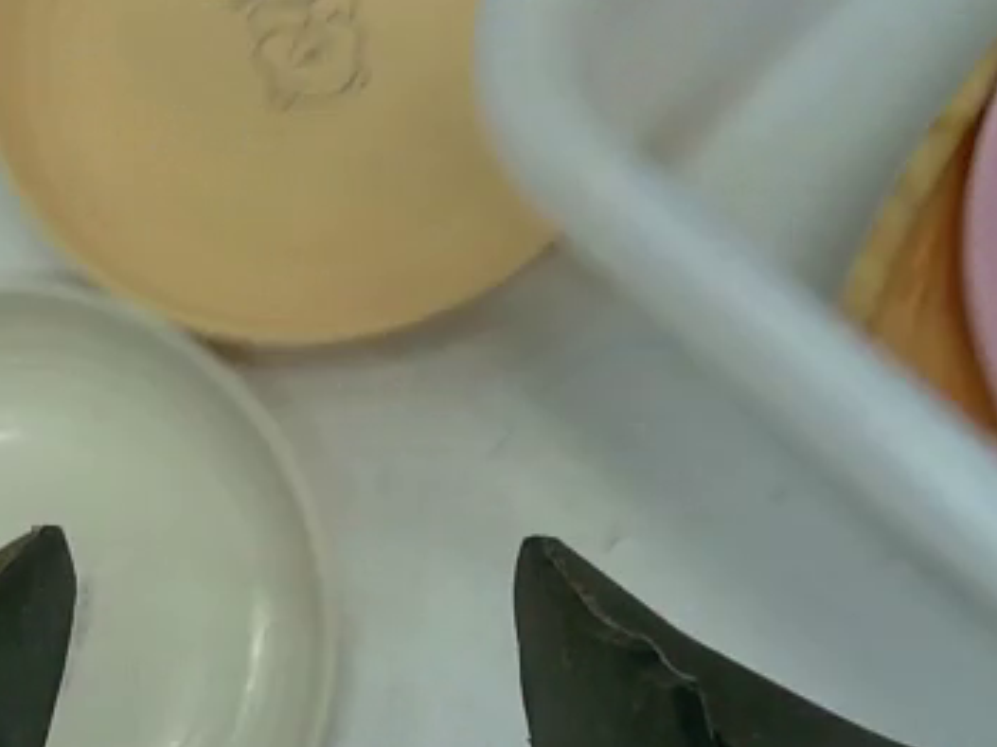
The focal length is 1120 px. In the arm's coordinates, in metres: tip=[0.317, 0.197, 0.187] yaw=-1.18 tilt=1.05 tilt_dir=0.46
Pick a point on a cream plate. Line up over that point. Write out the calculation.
Cream plate: at (154, 623)
Where the gripper would land: (393, 594)
Offset right in the image ≈ -0.068 m
Offset up in the image ≈ -0.009 m
Image right, in the arm's axes = (cos(yaw), sin(yaw)) = (cos(-1.18), sin(-1.18)) = (0.381, -0.925)
Image up, in the arm's axes = (-sin(yaw), cos(yaw)) = (0.925, 0.381)
Move = offset right × image right + offset up × image up = -0.068 × (0.381, -0.925) + (-0.009) × (0.925, 0.381) = (-0.034, 0.059) m
Target = tip + move = (0.317, 0.197) + (-0.034, 0.059) = (0.283, 0.256) m
Distance to move = √((-0.034)² + 0.059²) = 0.068 m
Lined up already (within 0.02 m)? 0.068 ≥ 0.02, so no
